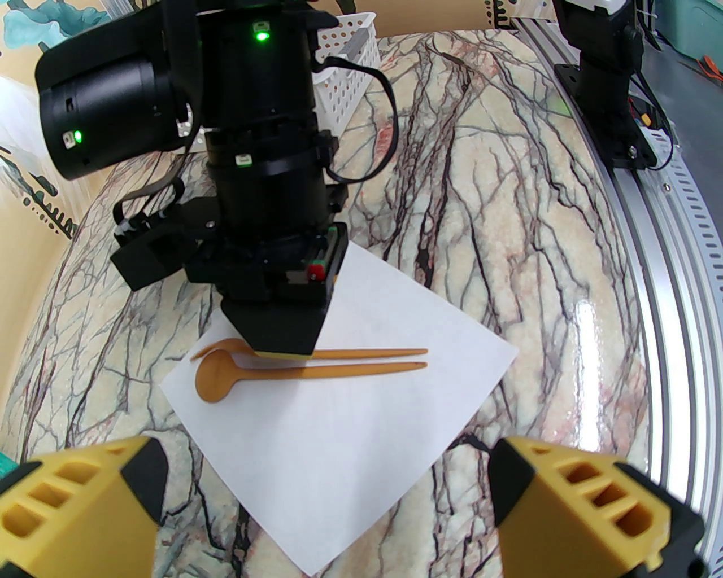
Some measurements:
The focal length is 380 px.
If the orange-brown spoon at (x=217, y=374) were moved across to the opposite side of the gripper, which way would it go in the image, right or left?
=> right
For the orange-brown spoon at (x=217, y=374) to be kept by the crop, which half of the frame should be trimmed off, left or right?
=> right
